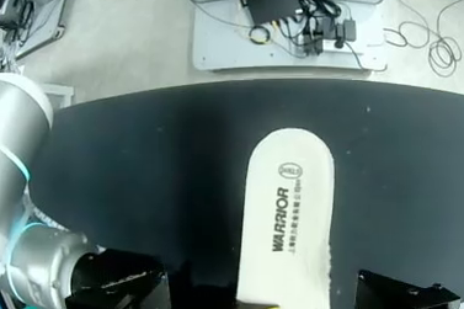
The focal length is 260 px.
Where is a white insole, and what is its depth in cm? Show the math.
Position in the image: (284, 251)
Edge pixels: (241, 252), (329, 254)
Apparent size = sqrt((329 - 241)^2 + (254 - 252)^2) = 88 px
True size: about 7.0 cm
Depth = focal length * true size / apparent size = 260 * 7.0 / 88 = 20.7 cm
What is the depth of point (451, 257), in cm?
35.0
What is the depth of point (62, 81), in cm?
112.1
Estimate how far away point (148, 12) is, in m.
1.012
